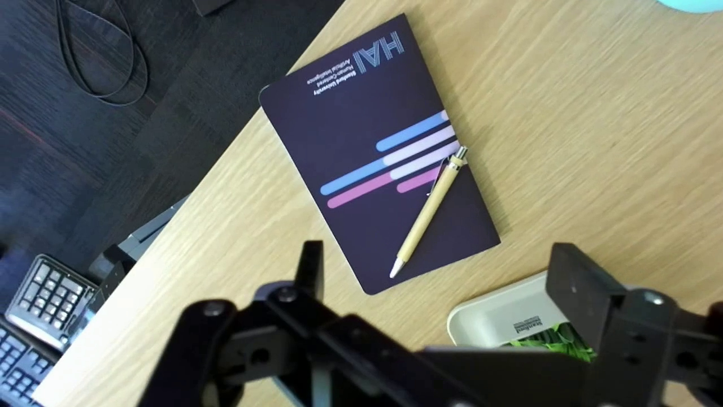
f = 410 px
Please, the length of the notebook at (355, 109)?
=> 21.3 centimetres
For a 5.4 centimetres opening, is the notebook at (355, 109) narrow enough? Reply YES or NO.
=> NO
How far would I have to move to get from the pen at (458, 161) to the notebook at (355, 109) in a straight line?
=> 9.6 centimetres
